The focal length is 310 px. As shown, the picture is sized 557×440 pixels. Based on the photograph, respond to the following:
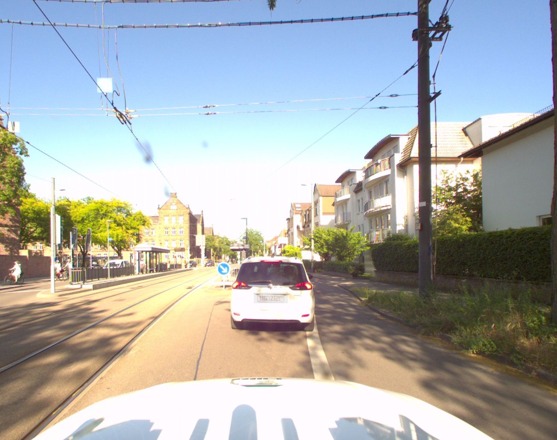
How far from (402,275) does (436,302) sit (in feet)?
34.9

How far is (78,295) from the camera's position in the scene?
14.2 meters

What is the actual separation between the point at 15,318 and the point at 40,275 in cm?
2727

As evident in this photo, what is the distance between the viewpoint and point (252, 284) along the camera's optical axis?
629 cm

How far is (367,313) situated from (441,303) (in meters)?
2.30

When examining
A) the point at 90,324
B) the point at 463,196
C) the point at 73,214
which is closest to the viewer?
the point at 90,324

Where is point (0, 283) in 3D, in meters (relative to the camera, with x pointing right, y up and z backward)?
(-20.31, -4.55, -20.91)

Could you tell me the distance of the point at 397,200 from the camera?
85.1 ft

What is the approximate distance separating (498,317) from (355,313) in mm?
4228

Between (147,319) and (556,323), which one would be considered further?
(147,319)

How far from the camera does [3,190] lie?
35.2 metres

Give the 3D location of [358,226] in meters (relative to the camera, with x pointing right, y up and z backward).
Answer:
(8.56, -0.90, -35.32)

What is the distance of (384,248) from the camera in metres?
18.2

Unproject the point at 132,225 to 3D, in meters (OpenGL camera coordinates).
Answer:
(-26.27, -0.98, -54.63)

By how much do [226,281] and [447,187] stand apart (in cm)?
1531

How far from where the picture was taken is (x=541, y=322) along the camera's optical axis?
16.2 ft

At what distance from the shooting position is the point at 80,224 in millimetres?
50650

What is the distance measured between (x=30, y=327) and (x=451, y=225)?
18.7 m

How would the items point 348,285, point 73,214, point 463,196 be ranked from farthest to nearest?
point 73,214 → point 463,196 → point 348,285

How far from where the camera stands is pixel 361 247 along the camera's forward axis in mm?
28637

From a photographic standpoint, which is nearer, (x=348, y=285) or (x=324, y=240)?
(x=348, y=285)

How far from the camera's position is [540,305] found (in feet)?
16.3

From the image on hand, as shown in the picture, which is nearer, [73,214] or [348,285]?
[348,285]
